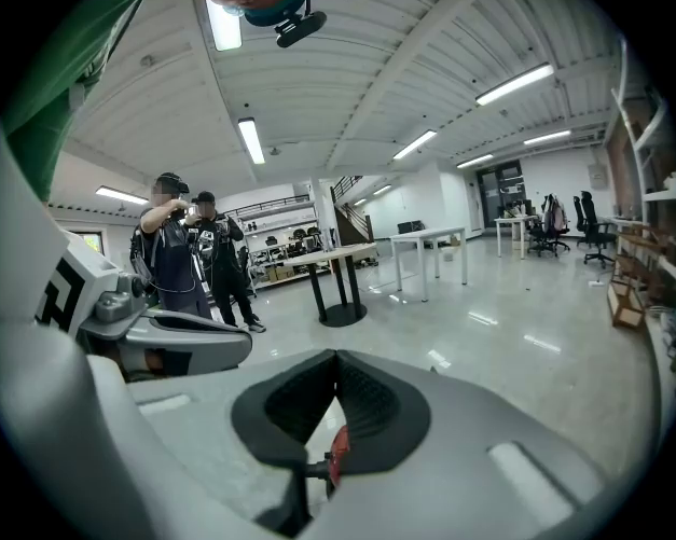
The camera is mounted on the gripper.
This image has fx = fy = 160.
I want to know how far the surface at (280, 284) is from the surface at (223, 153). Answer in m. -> 3.154 meters
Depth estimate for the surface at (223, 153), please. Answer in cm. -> 218.7 centimeters
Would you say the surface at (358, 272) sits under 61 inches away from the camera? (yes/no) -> no
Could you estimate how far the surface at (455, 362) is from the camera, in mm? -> 824 millimeters
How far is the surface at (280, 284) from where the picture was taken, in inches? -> 160.5 inches
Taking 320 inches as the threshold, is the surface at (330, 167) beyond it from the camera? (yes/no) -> no
